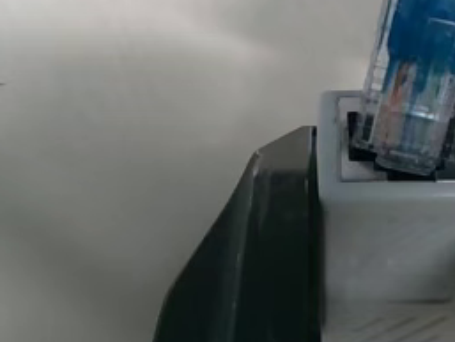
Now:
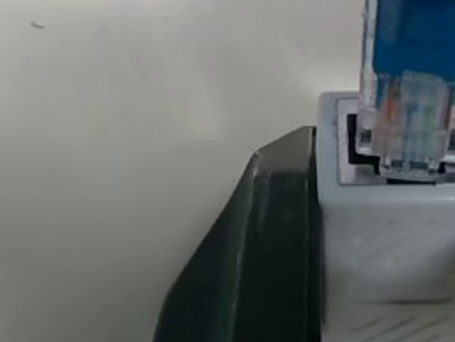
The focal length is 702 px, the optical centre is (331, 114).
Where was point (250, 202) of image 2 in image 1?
on the gripper
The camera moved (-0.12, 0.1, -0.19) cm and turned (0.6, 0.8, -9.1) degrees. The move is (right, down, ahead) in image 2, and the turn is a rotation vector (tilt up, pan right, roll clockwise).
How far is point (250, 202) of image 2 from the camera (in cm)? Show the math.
Same point in image 1: it moves with the camera, so can't triangulate
Depth ≈ 7.4 cm
